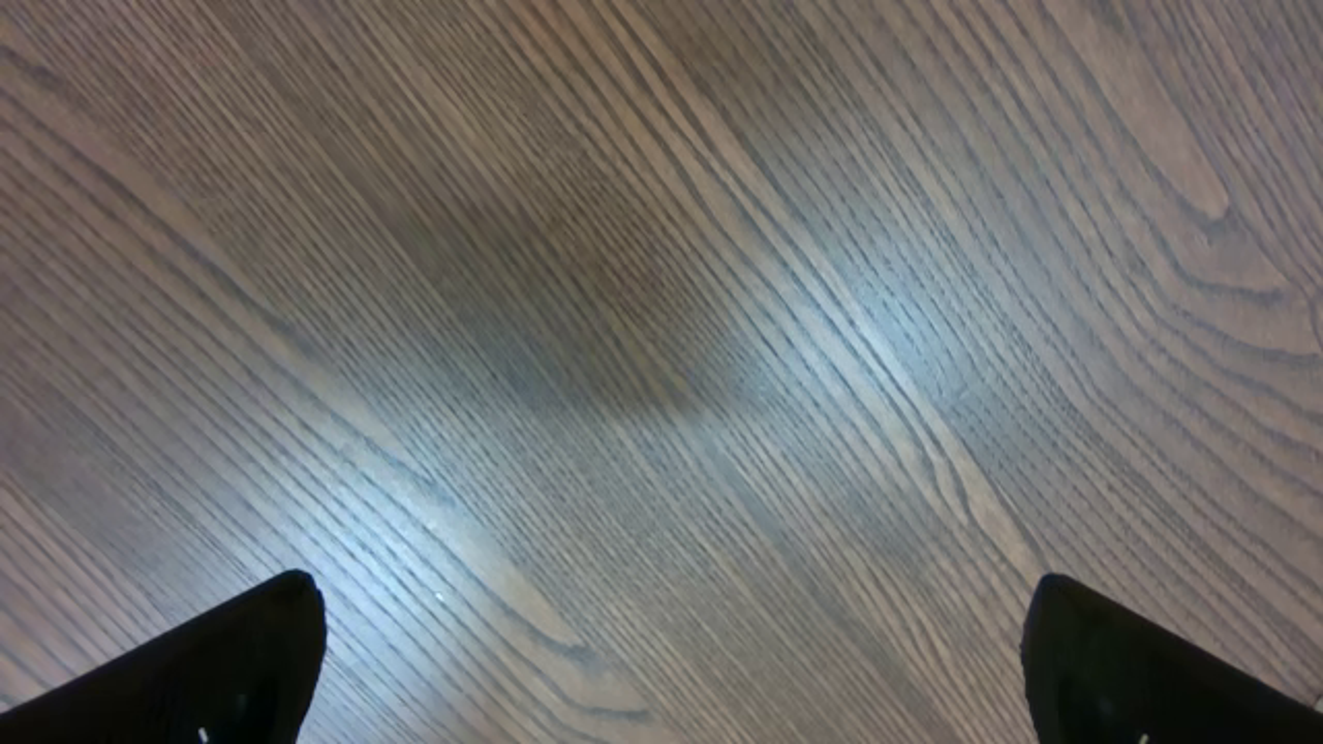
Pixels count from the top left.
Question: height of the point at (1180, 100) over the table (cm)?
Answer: 0.0 cm

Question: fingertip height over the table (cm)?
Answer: 14.9 cm

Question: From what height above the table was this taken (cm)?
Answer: 23.5 cm

